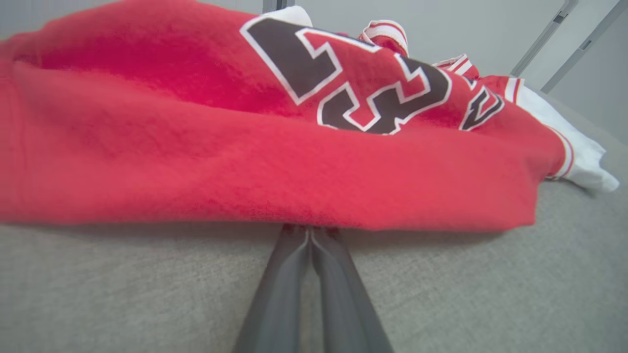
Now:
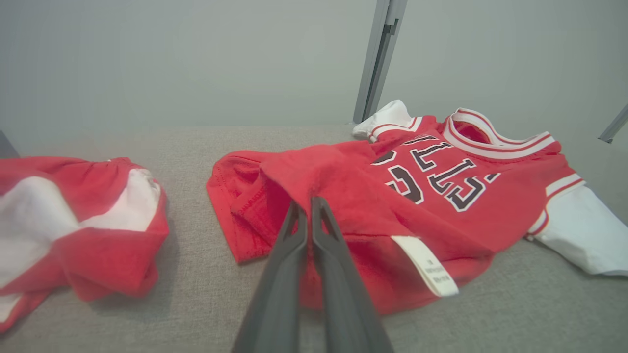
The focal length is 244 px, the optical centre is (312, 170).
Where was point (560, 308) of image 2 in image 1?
[502, 296]
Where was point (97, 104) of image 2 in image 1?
out of view
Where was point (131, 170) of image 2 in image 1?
out of view
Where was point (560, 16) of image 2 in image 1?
out of view
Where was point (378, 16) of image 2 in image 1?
out of view
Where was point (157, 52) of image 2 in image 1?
out of view
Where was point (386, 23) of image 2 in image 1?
out of view
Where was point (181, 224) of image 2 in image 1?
out of view
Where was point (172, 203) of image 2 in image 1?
out of view
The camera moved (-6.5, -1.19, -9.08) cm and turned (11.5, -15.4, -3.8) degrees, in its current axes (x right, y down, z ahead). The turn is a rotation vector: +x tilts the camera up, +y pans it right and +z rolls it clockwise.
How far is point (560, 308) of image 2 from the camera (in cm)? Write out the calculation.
Match in image 1: (502, 296)
Lens distortion: too large to triangulate
Depth by eye ≈ 16.2 cm
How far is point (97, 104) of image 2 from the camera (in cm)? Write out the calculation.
Match in image 1: out of view, so can't triangulate
Depth by eye ≈ 54.4 cm
